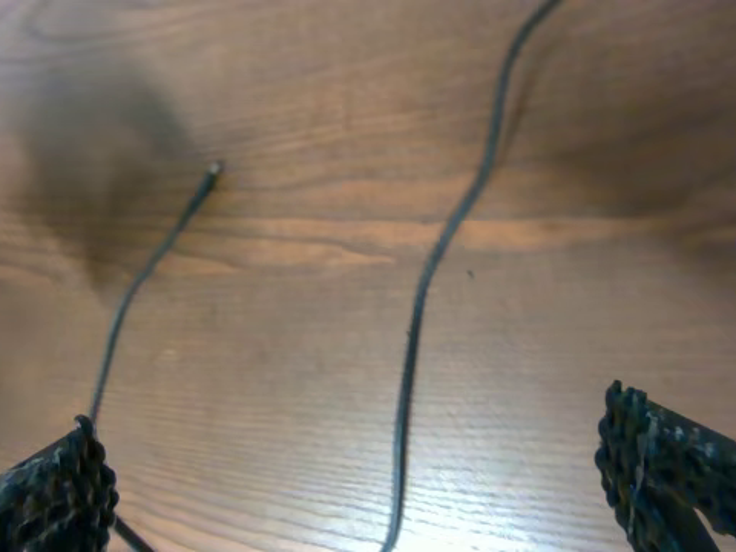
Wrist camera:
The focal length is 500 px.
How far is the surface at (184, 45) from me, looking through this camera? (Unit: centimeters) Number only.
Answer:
36.5
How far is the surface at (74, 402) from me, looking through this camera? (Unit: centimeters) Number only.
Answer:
35.7
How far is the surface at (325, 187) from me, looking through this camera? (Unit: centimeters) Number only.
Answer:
30.4
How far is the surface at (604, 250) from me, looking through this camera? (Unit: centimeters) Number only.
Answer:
24.5
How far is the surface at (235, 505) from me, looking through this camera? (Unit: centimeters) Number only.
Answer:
29.7
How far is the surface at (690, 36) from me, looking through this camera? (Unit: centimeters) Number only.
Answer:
24.4
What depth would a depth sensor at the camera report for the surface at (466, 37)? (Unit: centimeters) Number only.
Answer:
28.5
